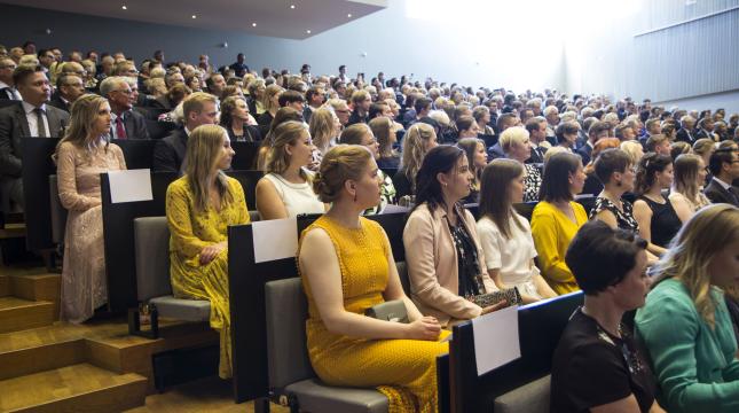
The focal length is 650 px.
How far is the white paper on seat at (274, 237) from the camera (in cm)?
224.2
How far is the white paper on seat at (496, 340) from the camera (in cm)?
157.1
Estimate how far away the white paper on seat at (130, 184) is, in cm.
302.6
